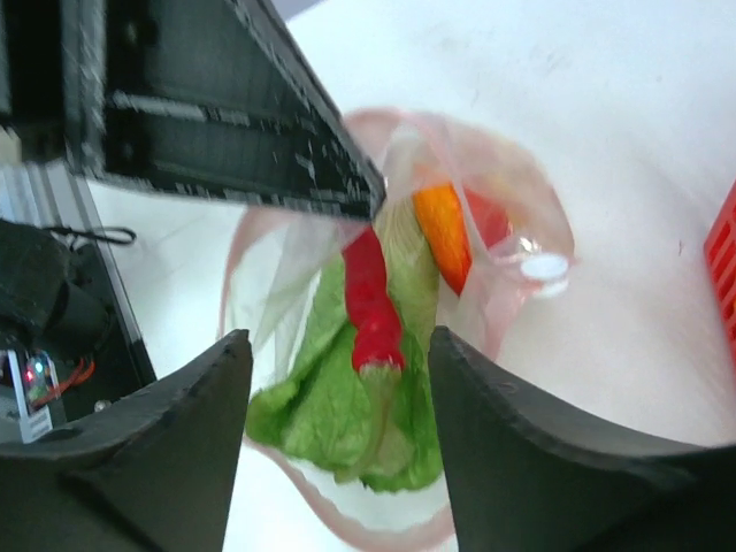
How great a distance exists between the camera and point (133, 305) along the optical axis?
1.484ft

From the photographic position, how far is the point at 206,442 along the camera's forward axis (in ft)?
0.295

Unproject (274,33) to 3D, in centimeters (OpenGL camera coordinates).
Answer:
(-2.5, 6.4, -13.0)

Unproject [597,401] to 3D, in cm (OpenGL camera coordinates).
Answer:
(15.6, -8.6, -34.5)

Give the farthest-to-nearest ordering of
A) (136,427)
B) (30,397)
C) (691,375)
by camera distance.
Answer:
(30,397) → (691,375) → (136,427)

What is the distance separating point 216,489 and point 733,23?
60.2 cm

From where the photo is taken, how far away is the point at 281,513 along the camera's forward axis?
346 millimetres

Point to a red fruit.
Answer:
(491, 219)

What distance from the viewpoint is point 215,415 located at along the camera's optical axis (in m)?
0.098

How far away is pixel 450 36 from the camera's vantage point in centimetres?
54.3

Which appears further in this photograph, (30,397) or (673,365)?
(30,397)

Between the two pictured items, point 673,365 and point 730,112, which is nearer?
point 673,365

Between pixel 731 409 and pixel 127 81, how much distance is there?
1.264 ft

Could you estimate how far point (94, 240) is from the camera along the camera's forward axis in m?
0.488

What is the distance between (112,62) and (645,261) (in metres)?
0.382

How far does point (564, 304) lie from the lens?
1.250ft

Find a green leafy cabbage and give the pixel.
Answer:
[350,401]

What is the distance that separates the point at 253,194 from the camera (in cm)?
14.9

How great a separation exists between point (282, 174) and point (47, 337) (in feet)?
1.127
